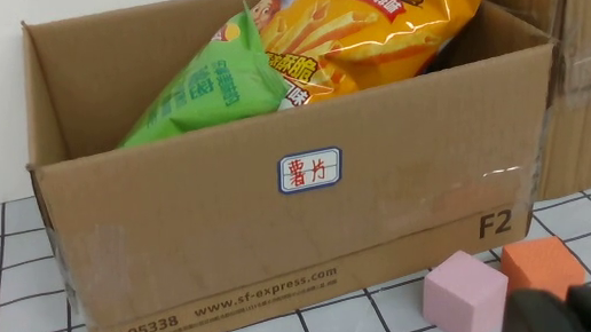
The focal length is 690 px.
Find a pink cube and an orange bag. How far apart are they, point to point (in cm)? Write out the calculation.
Pink cube: at (464, 300), depth ≈ 40.7 cm
Orange bag: at (370, 8), depth ≈ 46.5 cm
Offset across the image ≈ 19.1 cm
Depth offset = 46.5 - 40.7 = 5.8 cm
Straight-line distance = √(offset across the image² + depth offset²) = √(19.1² + 5.8²) = 20.0 cm
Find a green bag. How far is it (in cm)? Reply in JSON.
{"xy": [227, 85], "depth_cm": 39.5}
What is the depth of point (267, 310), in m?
0.446
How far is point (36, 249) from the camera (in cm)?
53.7
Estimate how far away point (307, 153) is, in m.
0.387
